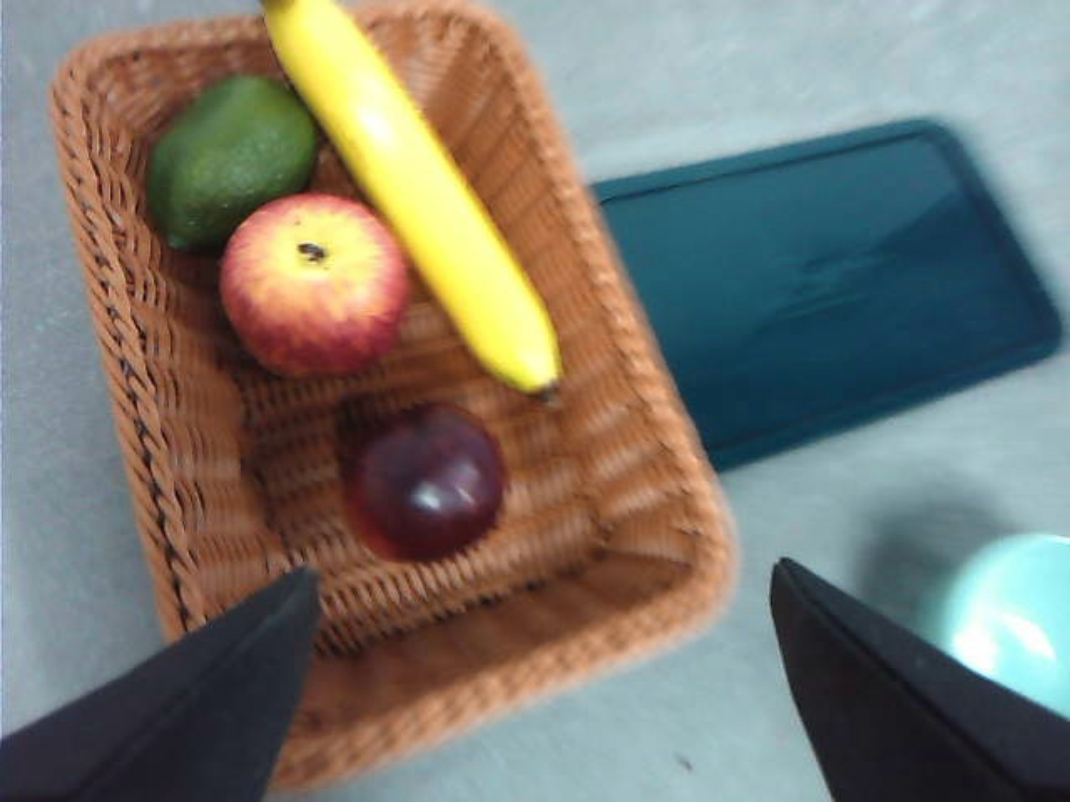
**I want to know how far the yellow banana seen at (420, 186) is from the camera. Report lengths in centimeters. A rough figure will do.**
31 centimeters

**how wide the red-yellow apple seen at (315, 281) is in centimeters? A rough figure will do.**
7 centimeters

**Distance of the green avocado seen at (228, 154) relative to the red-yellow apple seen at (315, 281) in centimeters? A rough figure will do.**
7 centimeters

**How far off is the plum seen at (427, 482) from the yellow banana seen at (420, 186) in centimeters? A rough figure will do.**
13 centimeters

